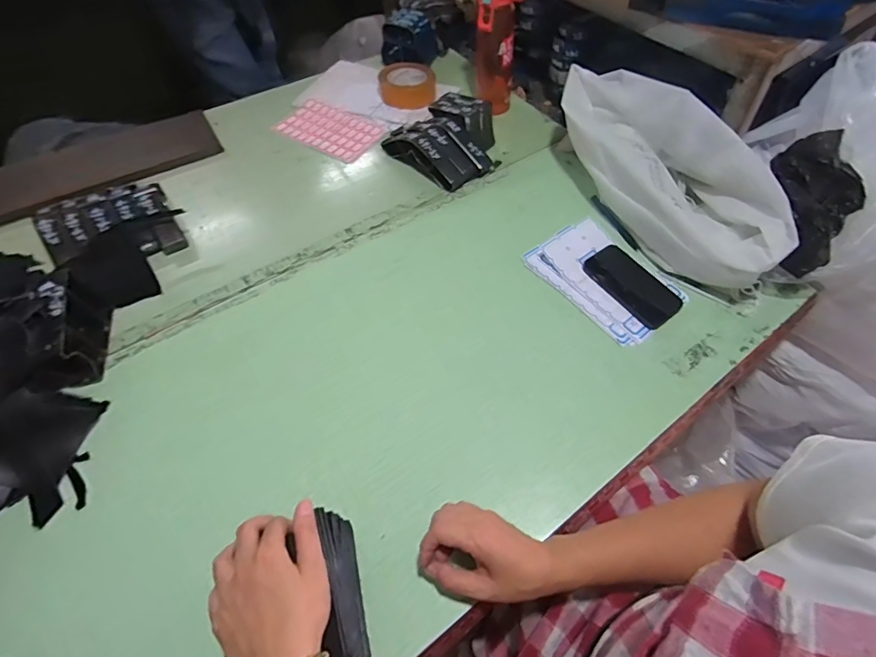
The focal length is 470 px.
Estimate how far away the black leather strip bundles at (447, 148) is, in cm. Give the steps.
Endpoints: (403, 163), (488, 102)
Real size ≈ 19.7 cm
Apparent size = √((488 - 403)² + (163 - 102)²) = 105 px
Depth = focal length × real size / apparent size = 470 × 19.7 / 105 = 88.2 cm
